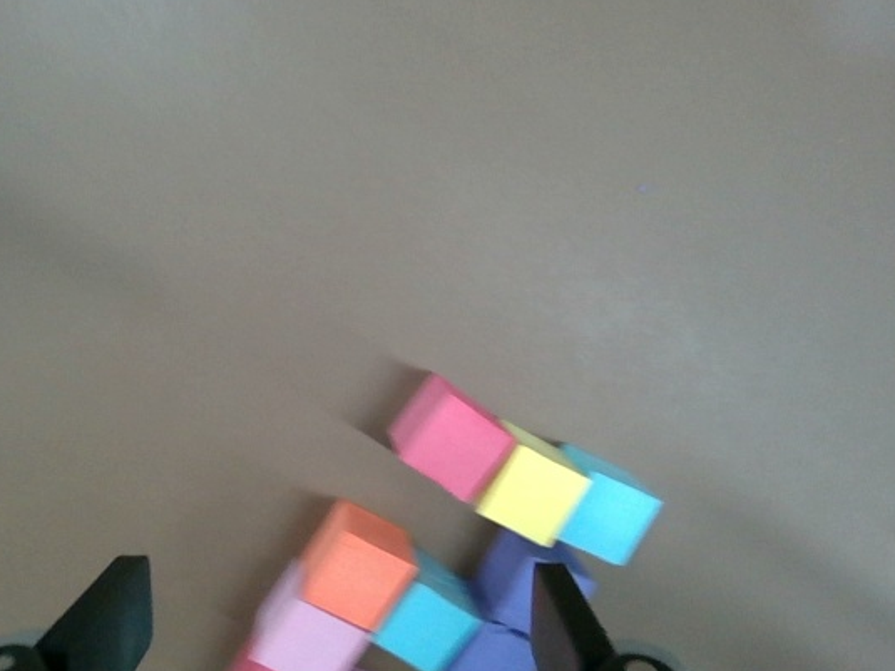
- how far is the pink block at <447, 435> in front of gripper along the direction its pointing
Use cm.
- About 28.6 centimetres.
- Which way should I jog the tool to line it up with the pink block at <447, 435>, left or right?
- Right.
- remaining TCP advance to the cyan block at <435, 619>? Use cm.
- About 30.2 centimetres.
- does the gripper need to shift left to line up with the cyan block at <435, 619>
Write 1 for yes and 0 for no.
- 0
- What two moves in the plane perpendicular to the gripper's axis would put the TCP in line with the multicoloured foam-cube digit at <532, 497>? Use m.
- Right 0.115 metres, down 0.068 metres.
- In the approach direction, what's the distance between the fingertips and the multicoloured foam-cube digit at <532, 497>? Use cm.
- About 28.9 centimetres.
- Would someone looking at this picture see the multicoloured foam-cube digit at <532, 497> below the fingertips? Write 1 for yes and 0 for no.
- 0.
